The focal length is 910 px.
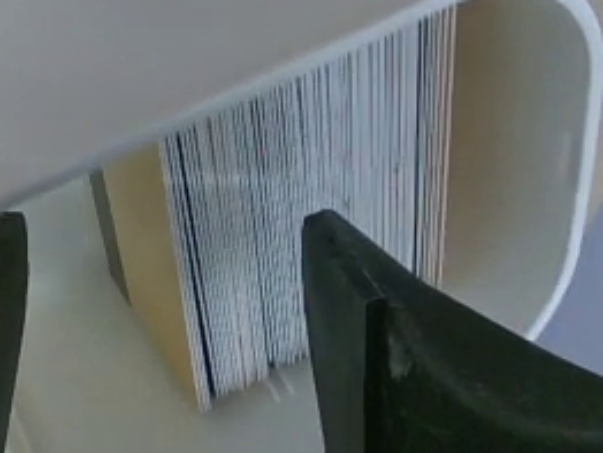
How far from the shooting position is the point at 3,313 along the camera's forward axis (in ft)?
0.388

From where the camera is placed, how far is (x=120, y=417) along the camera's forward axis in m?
0.195

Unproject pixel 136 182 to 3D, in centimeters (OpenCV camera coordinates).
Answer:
(-3.1, -0.8, 16.6)

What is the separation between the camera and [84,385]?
0.201m

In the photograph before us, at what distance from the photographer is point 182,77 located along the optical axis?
0.121 meters

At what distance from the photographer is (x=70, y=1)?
14.1cm

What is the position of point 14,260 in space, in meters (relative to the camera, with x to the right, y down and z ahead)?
(-0.041, 0.005, 0.126)

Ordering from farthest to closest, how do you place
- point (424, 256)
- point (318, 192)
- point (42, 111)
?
point (424, 256) > point (318, 192) > point (42, 111)

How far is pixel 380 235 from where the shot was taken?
0.191 m

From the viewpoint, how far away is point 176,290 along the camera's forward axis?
17.2 cm

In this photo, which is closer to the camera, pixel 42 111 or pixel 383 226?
pixel 42 111

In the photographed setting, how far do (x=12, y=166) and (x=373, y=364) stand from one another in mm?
50

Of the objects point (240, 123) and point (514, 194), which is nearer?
point (240, 123)

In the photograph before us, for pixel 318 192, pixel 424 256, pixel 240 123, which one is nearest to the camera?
pixel 240 123

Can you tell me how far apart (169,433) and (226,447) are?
0.041ft

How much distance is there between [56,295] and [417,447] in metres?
0.148

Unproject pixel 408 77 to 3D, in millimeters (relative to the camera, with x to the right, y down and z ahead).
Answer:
(19, -27, 167)

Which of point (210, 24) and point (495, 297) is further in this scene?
point (495, 297)

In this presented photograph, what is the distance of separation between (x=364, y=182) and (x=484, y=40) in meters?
0.035

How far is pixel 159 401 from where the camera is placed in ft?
0.651

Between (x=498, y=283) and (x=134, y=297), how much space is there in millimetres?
80

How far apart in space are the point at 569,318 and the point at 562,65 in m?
0.245

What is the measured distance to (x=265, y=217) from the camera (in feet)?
0.558
